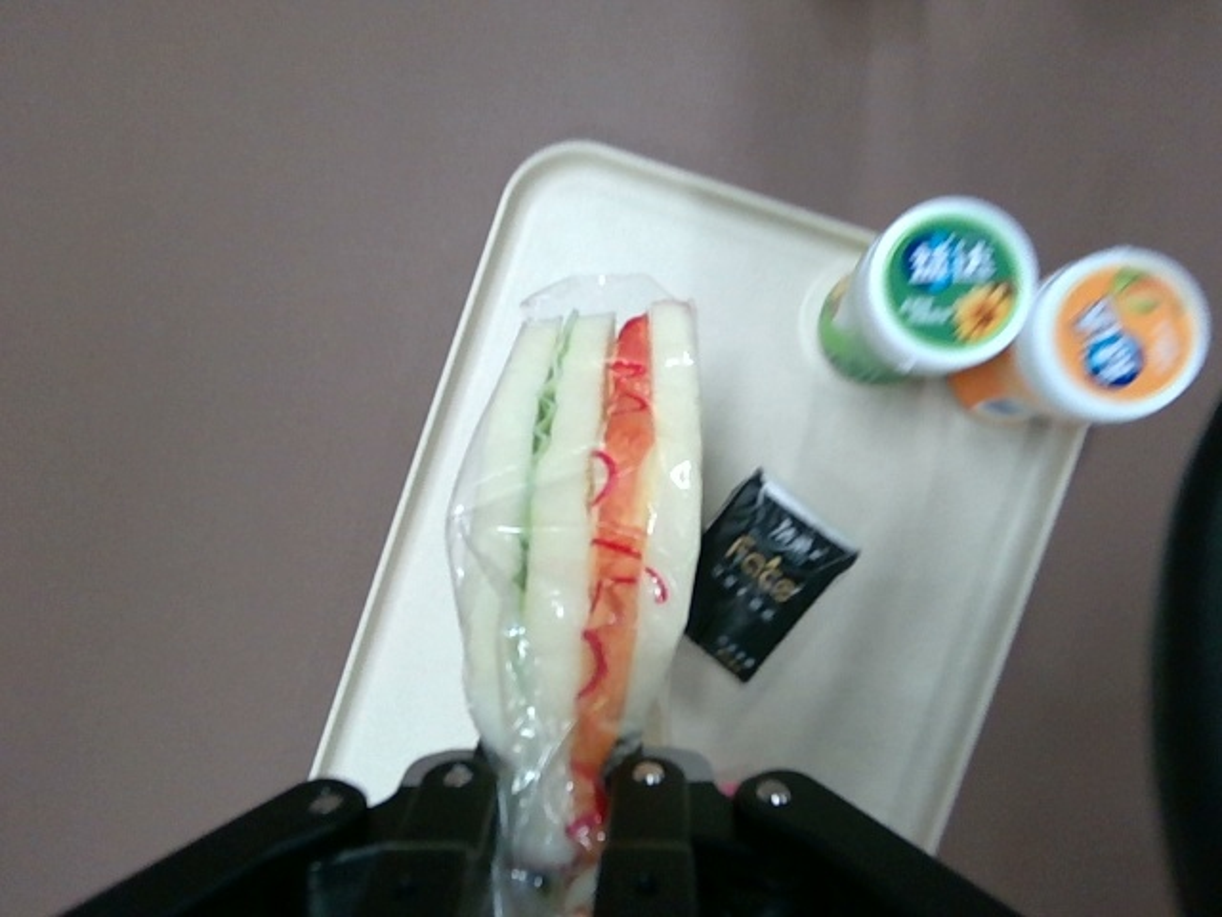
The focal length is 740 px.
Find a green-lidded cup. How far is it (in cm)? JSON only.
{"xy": [928, 285], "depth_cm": 23.5}
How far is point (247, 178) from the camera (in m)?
0.335
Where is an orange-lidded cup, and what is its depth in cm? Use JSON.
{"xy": [1089, 333], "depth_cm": 23.3}
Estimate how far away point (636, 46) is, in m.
0.325
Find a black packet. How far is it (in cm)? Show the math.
Position in the image: (770, 574)
Endpoints: (695, 644), (805, 514)
Apparent size = √((805 − 695)² + (644 − 514)²) = 170 px
Real size ≈ 6.8 cm
Distance = focal length × real size / apparent size = 740 × 6.8 / 170 = 29.6 cm
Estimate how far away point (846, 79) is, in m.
0.319
